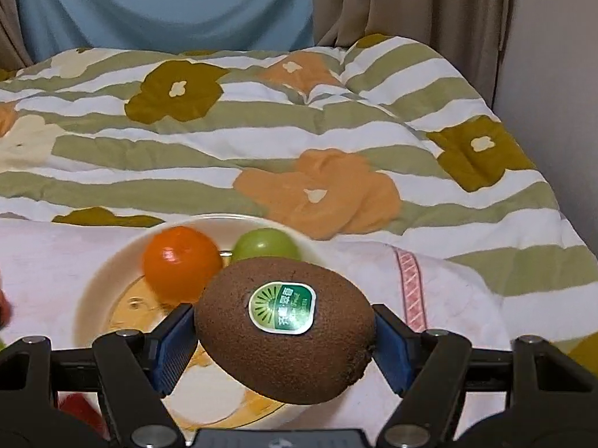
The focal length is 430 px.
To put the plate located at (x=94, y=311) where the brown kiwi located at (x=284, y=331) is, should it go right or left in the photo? Right
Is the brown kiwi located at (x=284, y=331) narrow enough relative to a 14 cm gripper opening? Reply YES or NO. YES
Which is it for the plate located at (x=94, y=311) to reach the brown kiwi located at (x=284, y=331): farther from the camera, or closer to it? Closer
